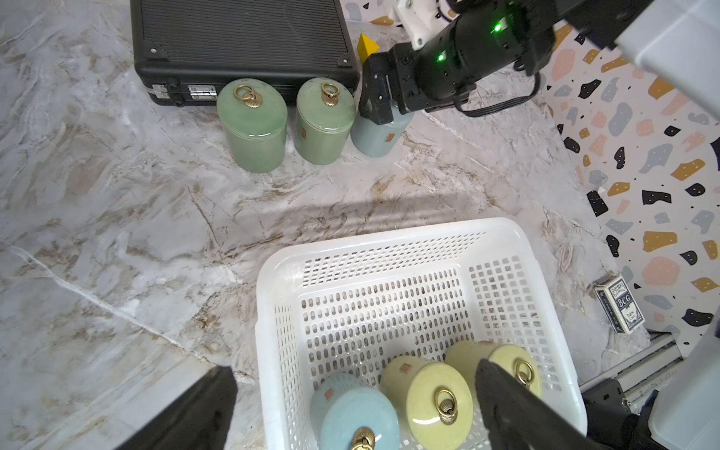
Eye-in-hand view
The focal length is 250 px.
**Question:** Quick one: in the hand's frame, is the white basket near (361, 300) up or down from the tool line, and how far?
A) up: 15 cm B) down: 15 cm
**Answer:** B

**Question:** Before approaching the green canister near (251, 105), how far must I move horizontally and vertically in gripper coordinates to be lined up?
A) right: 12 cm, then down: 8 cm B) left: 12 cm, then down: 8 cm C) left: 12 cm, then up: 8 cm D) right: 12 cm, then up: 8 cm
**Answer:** C

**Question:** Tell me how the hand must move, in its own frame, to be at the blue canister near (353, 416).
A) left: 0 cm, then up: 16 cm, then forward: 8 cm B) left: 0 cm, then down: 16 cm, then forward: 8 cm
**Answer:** B

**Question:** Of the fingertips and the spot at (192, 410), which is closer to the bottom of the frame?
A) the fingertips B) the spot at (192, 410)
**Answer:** B

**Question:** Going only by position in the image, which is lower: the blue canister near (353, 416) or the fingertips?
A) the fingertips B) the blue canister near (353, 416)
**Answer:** B

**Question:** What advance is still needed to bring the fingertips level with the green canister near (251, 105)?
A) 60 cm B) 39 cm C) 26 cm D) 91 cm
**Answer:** C

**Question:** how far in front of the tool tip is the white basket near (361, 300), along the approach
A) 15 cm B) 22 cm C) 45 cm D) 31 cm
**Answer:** B

